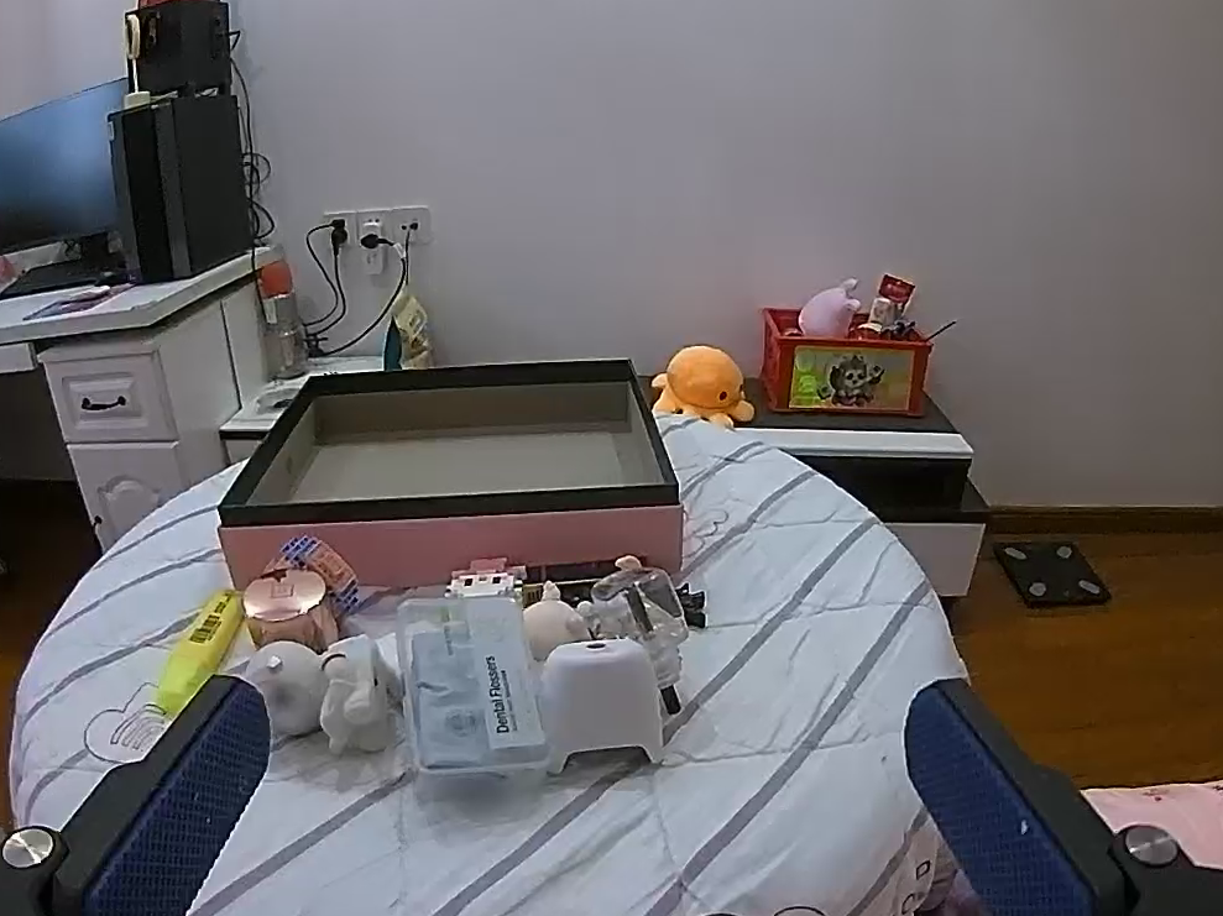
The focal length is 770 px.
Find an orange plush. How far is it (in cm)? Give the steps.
Location: (703, 385)
Endpoints: (655, 376), (744, 392)
Size in pixels = √((744 − 655)² + (392 − 376)²) = 90 px
Actual size ≈ 17.0 cm
Distance from the camera = focal length × actual size ÷ size in pixels = 770 × 17.0 ÷ 90 = 145.4 cm
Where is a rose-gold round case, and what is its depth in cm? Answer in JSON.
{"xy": [291, 595], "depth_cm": 35.5}
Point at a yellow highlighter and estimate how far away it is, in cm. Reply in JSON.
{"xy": [194, 652], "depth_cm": 36.2}
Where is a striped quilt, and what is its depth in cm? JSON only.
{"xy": [471, 859], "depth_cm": 26.9}
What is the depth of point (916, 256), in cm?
151.9
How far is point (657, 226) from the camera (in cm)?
154.5
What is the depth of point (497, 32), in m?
1.386
